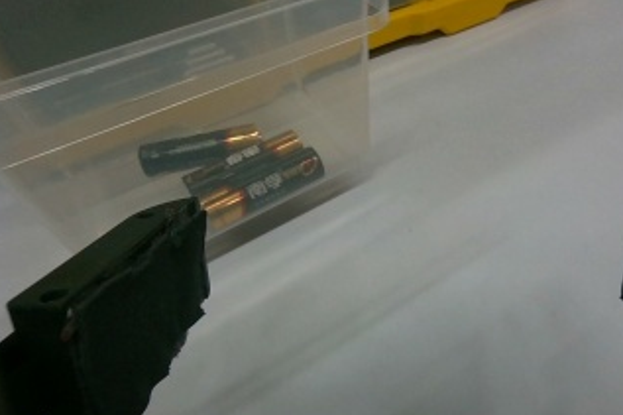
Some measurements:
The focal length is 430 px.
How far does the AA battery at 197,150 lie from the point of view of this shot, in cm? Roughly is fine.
13 centimetres

